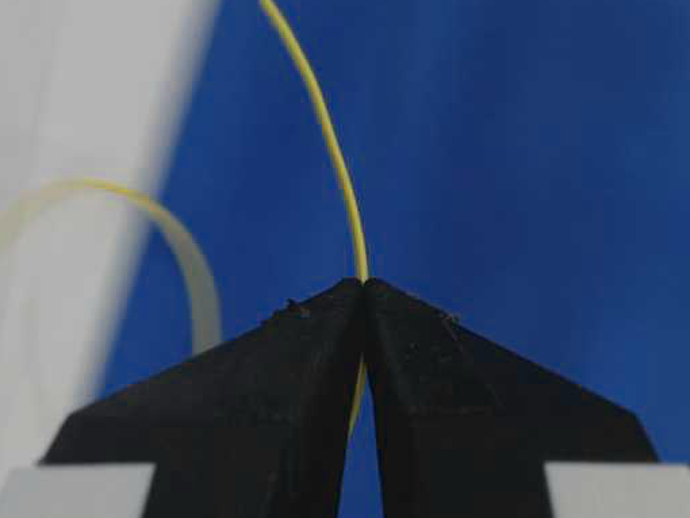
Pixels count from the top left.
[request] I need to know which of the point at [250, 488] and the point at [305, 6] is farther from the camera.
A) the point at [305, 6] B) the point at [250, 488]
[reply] A) the point at [305, 6]
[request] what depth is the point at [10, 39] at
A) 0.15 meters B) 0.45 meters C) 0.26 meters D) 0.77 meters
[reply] C) 0.26 meters
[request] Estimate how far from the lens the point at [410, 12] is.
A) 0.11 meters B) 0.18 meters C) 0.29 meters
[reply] C) 0.29 meters
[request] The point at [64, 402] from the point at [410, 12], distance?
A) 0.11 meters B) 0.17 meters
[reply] B) 0.17 meters
